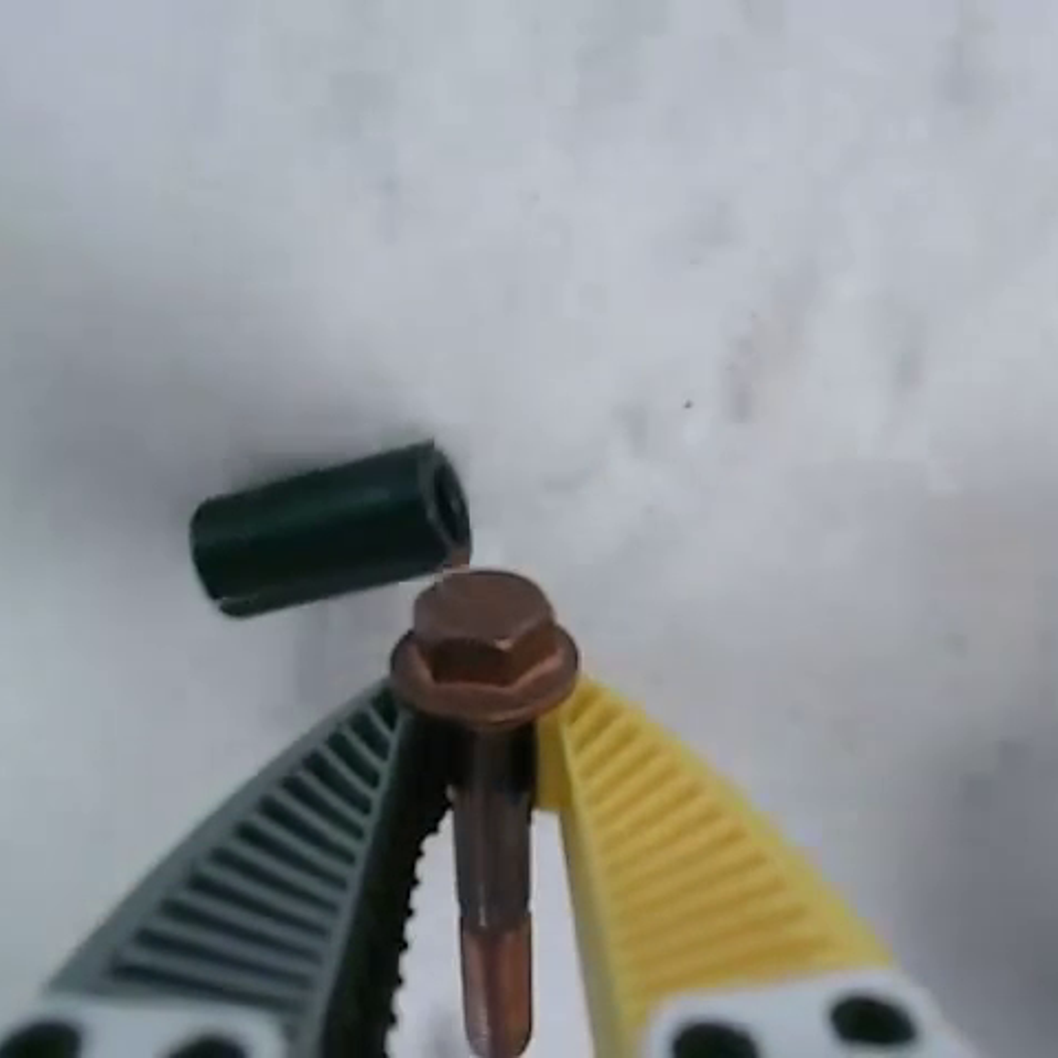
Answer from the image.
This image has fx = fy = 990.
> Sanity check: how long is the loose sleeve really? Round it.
It comes to about 4 cm.
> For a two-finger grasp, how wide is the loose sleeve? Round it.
Something like 2 cm.
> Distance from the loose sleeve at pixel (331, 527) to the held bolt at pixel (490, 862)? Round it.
5 cm
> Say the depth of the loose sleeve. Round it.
The loose sleeve sits about 13 cm away.
